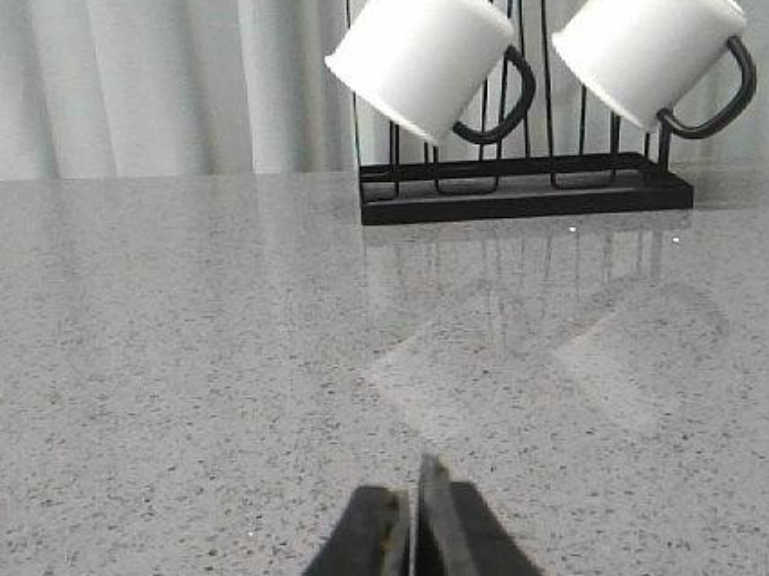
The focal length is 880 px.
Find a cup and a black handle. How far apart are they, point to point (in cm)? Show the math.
Cup: at (423, 44), depth ~ 51.8 cm
Black handle: at (728, 114), depth ~ 54.5 cm
Difference across the image ~ 19.0 cm
Depth difference = 54.5 - 51.8 = 2.7 cm
Total distance = sqrt(difference across the image**2 + depth difference**2) = sqrt(19.0**2 + 2.7**2) = 19.2 cm
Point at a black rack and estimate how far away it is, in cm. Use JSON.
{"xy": [524, 170], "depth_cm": 70.1}
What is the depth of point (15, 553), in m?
0.268
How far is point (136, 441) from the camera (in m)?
0.330
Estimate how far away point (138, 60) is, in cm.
72.5
